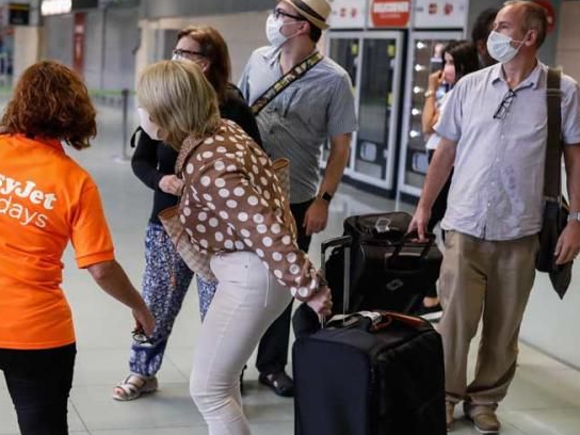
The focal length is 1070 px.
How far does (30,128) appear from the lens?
2624mm

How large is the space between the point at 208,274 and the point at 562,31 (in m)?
8.41

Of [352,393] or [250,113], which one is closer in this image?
[352,393]

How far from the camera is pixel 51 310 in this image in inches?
104

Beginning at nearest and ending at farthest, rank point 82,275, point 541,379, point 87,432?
point 87,432 → point 541,379 → point 82,275

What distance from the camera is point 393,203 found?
11.9 m

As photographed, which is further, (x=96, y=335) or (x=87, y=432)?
(x=96, y=335)

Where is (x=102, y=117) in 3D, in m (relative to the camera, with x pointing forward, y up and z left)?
(22.43, 2.10, 3.93)

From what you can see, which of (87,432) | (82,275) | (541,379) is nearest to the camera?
(87,432)

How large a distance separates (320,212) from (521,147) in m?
0.81

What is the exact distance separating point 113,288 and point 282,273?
1.47 feet

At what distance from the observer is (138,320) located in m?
2.88

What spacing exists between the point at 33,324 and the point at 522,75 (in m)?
2.31

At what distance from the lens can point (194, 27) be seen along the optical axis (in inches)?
159

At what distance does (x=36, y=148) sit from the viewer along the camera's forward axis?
261 cm

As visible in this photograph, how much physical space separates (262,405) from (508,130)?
1487 millimetres

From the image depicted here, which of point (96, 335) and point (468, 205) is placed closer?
point (468, 205)

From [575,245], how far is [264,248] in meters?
1.78

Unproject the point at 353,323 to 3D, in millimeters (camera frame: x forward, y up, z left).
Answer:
(2841, -279, -166)

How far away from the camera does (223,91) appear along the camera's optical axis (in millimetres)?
3941

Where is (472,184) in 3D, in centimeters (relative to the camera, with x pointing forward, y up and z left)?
(418, 12, -69)

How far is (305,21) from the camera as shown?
423 centimetres

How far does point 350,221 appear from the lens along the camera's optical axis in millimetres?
4379
